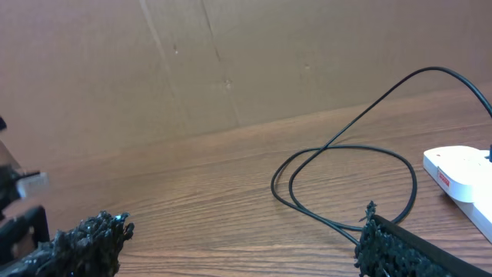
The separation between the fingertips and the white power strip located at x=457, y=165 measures 31.6 cm.
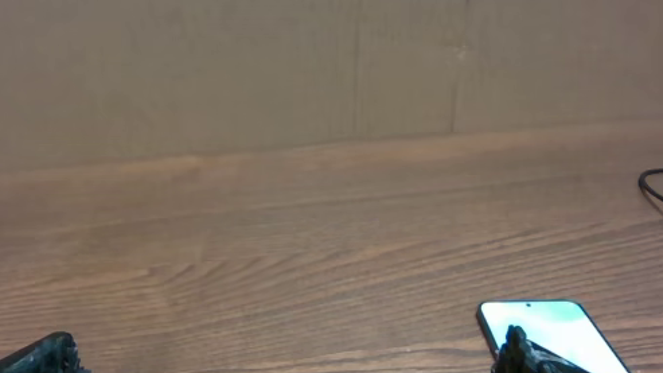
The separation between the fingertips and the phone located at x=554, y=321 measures 28.8 cm.
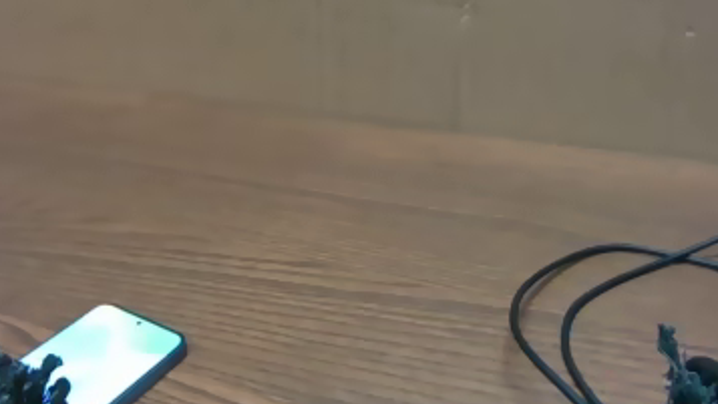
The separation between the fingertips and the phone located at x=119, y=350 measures 31.4 cm.
